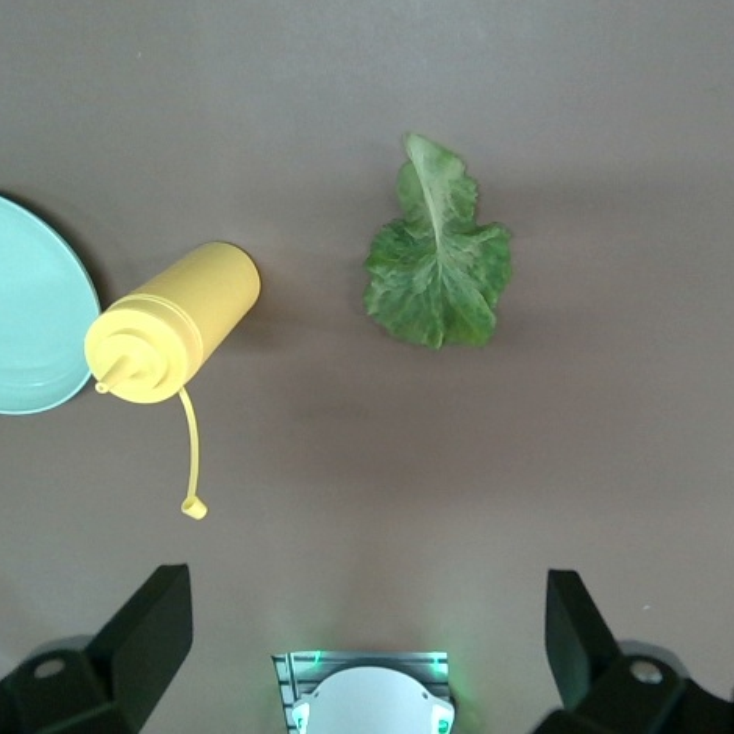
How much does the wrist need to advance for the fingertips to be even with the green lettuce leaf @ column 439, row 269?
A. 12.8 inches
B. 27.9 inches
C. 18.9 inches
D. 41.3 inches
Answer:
A
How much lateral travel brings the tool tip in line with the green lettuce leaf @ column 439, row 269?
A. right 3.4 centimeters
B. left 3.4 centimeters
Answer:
A
